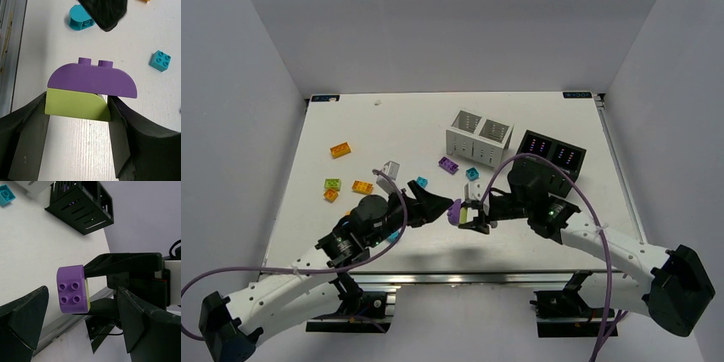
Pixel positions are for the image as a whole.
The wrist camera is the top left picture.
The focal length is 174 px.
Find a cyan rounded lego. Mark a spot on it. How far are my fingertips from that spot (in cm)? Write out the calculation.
Where the fingertips would meet: pixel (79, 96), depth: about 14.9 cm
Cyan rounded lego: pixel (80, 17), depth: about 33.8 cm
Ahead = object depth - fingertip depth = 33.8 - 14.9 = 18.9 cm
Right of the fingertips: about -0.7 cm
Down from the fingertips: about -13.4 cm
Straight-line distance = sqrt(ahead^2 + right^2 + down^2) = sqrt(18.9^2 + (-0.7)^2 + (-13.4)^2) = 23.2 cm
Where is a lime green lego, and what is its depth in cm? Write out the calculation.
Position in the image: (76, 104)
Opposite edges: (45, 101), (108, 108)
Apparent size = sqrt((108 - 45)^2 + (108 - 101)^2) = 63 px
Real size: about 4.4 cm
Distance = focal length * real size / apparent size = 174 * 4.4 / 63 = 12.2 cm
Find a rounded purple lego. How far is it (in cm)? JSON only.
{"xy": [93, 83], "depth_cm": 11.9}
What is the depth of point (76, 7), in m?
0.344
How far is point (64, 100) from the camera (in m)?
0.121
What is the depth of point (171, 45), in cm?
39.7
